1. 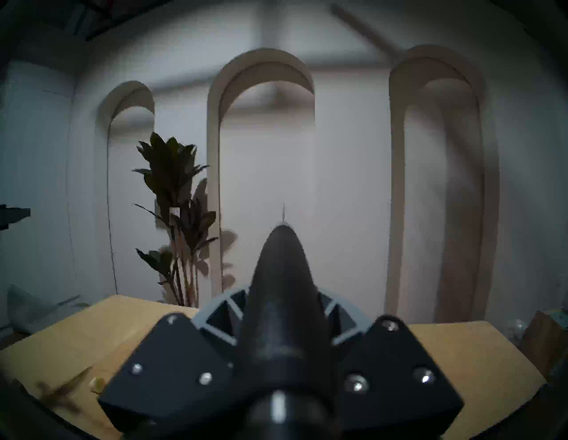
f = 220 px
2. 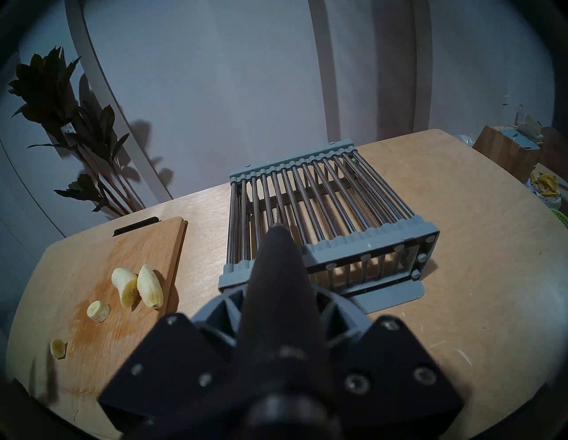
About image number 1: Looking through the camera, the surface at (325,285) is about 5.0 ft away.
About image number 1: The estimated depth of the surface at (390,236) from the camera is 5.2 ft.
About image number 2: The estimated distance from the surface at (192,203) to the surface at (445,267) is 1.6 ft.
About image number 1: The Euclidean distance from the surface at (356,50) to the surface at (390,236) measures 4.4 ft.
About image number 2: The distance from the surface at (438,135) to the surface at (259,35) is 3.5 ft.
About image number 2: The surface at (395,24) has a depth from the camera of 3.8 ft.
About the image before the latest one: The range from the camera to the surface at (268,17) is 4.6 ft.
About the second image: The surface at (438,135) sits 1.6 ft from the camera.
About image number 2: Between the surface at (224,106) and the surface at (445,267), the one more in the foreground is the surface at (445,267).
